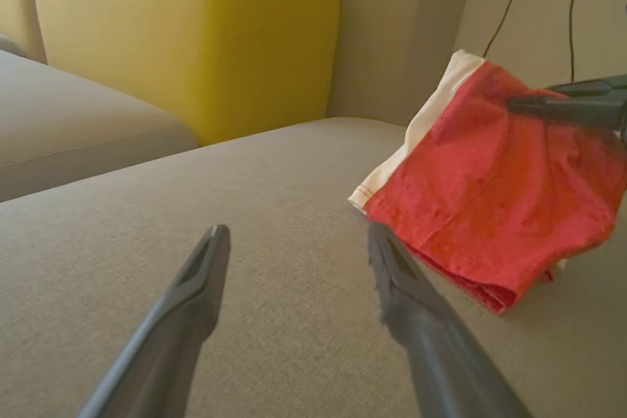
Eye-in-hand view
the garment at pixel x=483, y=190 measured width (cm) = 13.5
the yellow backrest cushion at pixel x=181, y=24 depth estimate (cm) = 64.5
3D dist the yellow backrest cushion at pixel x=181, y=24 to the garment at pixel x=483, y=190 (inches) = 23.5
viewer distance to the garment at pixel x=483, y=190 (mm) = 263
